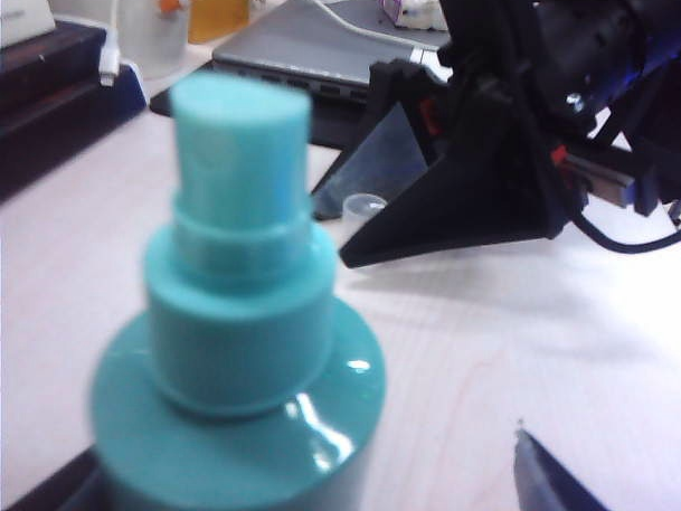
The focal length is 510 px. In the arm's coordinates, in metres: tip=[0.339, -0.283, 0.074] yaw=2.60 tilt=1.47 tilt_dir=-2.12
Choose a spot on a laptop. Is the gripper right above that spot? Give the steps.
Laptop: at (296, 47)
Where the gripper would land: below the picture
Offset right in the picture ≈ -0.044 m
Offset up in the picture ≈ 0.321 m
Picture right, in the arm's axes = (cos(yaw), sin(yaw)) = (cos(2.60), sin(2.60)) = (-0.857, 0.516)
Picture up, in the arm's axes = (-sin(yaw), cos(yaw)) = (-0.516, -0.857)
Move = offset right × picture right + offset up × picture up = -0.044 × (-0.857, 0.516) + 0.321 × (-0.516, -0.857) = (-0.128, -0.298) m
Target = tip + move = (0.339, -0.283) + (-0.128, -0.298) = (0.211, -0.581) m
Distance to move = √((-0.128)² + (-0.298)²) = 0.324 m
Lined up (within 0.02 m)? 0.324 ≥ 0.02, so no
